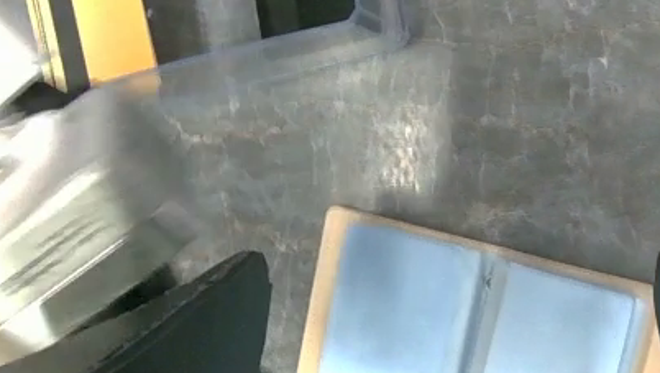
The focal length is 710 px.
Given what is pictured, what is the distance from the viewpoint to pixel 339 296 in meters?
0.329

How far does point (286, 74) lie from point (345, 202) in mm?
66

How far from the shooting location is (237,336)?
5.26 inches

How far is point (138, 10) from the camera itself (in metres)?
0.337

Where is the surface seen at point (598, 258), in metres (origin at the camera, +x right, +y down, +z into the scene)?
(0.112, 0.030, 0.282)

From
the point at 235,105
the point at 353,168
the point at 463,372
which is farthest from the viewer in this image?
the point at 235,105

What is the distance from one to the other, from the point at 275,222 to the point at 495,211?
10.6cm

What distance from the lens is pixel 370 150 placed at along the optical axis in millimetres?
323

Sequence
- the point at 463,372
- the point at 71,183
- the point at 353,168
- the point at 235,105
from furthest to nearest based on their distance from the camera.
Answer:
the point at 235,105
the point at 353,168
the point at 463,372
the point at 71,183

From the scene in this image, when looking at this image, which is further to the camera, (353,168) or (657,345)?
(353,168)

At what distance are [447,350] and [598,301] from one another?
70 mm

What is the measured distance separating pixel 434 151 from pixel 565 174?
59mm

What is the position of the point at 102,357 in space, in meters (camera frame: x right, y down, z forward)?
(-0.028, 0.021, 0.095)

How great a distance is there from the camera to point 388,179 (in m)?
0.320

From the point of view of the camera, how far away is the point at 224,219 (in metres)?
0.357

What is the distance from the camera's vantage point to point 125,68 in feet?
1.119

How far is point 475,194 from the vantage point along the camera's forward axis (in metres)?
0.304

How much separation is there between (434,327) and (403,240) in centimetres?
4.1

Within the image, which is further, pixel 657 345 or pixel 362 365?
pixel 362 365

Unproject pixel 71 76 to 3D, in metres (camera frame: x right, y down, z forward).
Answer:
(-0.116, -0.051, 0.354)

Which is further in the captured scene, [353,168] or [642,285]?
[353,168]

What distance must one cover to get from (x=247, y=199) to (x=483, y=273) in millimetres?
119

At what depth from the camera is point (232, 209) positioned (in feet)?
1.162
